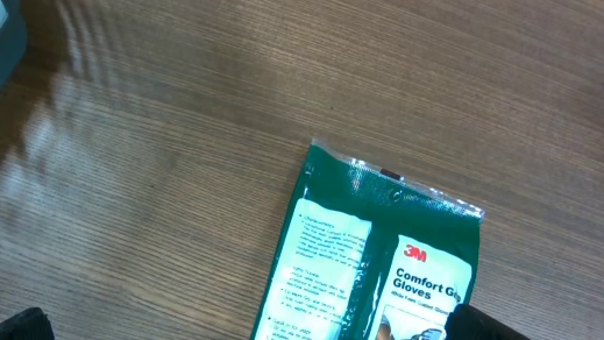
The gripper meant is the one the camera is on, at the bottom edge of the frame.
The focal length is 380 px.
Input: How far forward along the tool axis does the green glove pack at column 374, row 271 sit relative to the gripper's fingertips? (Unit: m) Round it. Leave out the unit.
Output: 0.12
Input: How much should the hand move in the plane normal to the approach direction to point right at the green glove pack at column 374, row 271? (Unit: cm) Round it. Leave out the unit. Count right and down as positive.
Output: [+8, +8]
